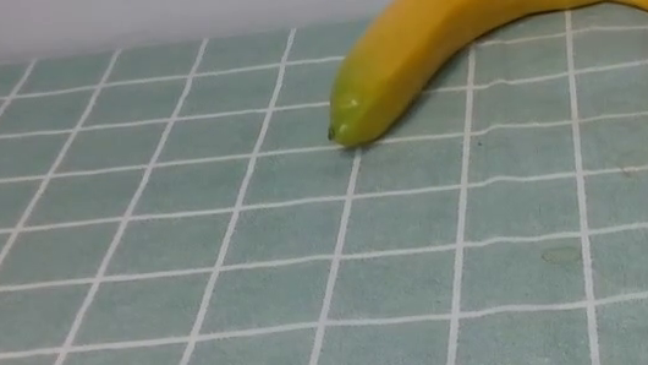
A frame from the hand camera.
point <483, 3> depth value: 513 mm
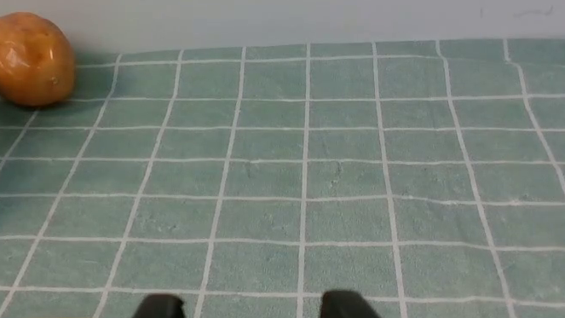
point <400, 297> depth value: 341 mm
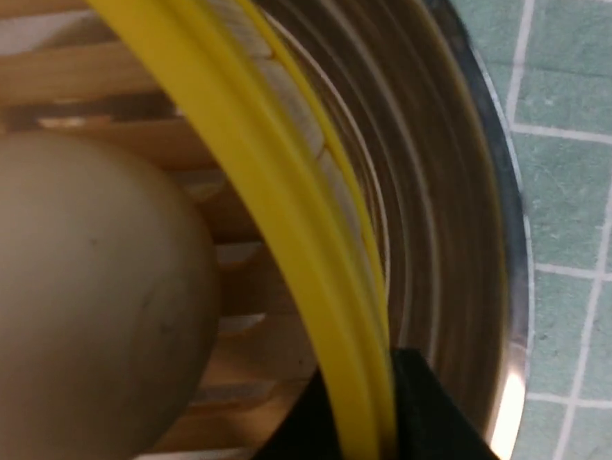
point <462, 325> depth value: 160 mm
